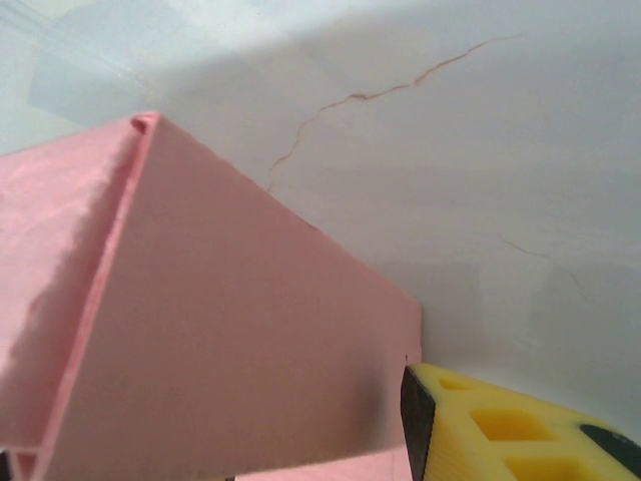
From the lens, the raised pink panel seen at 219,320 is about 57 mm away.
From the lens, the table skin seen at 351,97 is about 151 mm away.
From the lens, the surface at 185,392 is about 52 mm away.
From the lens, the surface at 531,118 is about 116 mm away.
